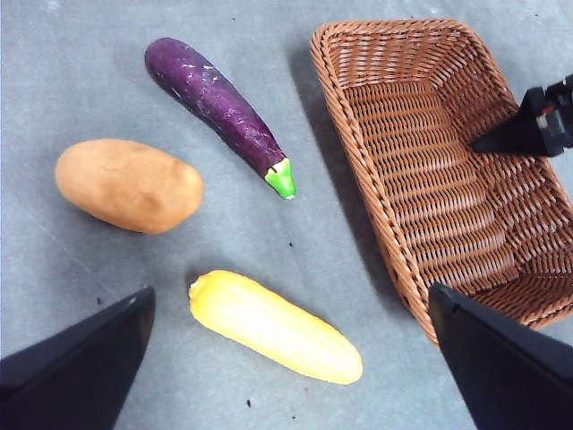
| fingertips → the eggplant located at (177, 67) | 0.263 m |
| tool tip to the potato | 0.173 m |
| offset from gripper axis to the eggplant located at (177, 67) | left by 0.094 m, up by 0.068 m |
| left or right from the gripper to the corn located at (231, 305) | left |
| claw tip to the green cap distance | 0.215 m |
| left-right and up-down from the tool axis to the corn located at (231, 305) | left by 0.041 m, down by 0.076 m |
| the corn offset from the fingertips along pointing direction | 0.114 m |
